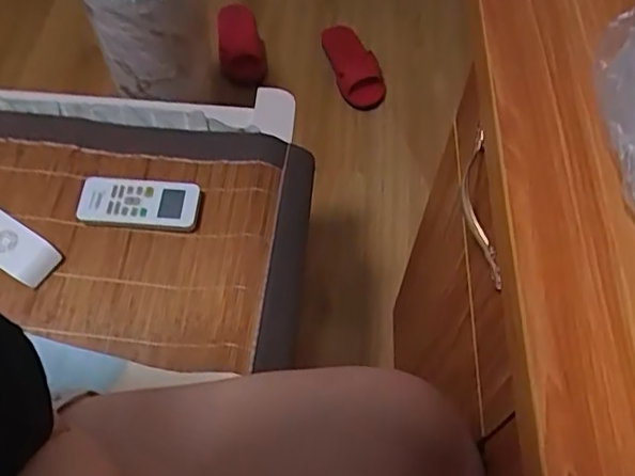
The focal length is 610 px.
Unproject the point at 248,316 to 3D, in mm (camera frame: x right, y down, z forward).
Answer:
(-70, 79, 613)

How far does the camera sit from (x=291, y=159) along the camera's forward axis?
0.701 meters

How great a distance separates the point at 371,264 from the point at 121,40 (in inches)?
20.93

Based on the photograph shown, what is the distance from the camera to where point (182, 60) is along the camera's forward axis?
3.011ft

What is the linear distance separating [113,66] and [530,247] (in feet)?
2.662

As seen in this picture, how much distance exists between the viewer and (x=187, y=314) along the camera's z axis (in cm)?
61.7

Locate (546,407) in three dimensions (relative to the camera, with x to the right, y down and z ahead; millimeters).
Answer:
(93, 69, 245)

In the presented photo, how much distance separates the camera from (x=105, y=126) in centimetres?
72.6

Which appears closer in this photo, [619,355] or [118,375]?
[619,355]

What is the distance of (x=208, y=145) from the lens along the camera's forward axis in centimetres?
69.7

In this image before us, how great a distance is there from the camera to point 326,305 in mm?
1021

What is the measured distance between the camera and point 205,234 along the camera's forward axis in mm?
649

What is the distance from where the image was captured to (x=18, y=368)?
365mm

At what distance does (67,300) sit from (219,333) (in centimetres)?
16.5

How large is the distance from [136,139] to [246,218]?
17.8 centimetres

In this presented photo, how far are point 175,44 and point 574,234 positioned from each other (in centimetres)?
75.7

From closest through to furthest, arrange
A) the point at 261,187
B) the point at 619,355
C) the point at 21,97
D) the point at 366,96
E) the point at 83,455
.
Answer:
the point at 619,355 → the point at 83,455 → the point at 261,187 → the point at 21,97 → the point at 366,96

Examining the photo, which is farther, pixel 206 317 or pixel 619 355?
pixel 206 317

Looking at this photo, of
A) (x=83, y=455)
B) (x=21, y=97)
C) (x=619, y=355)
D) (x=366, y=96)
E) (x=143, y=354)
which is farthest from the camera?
(x=366, y=96)

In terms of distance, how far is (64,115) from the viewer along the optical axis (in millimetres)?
738

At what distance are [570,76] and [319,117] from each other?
29.16 inches

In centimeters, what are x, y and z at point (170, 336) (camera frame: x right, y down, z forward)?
(-14.9, 10.0, 61.4)

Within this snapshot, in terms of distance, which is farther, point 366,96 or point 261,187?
point 366,96
